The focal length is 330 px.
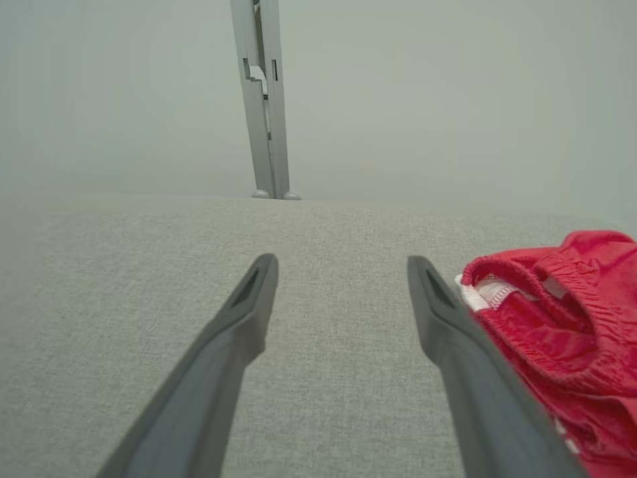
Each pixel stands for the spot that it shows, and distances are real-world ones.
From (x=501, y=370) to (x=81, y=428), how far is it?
225mm

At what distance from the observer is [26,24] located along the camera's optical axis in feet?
1.980

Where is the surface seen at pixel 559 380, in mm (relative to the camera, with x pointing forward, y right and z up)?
(161, 121, -71)

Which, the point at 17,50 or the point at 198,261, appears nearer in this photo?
the point at 198,261

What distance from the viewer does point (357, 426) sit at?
18.5 cm

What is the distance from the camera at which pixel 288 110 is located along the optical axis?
0.641 meters

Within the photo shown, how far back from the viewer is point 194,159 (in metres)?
0.711

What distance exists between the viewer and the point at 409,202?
713 millimetres

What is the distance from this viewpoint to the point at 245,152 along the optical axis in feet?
2.280

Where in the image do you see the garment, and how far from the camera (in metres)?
[610,346], 0.150 metres

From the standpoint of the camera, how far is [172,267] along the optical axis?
29.8 cm

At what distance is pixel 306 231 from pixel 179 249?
125 mm

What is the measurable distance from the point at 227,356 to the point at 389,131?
630 millimetres

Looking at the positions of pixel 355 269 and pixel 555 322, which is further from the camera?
pixel 355 269

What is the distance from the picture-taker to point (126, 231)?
355 millimetres

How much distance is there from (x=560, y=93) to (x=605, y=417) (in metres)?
0.624

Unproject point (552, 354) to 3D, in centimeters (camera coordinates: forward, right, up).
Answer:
(18.5, 13.5, -6.7)

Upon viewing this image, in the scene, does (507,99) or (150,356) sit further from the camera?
(507,99)
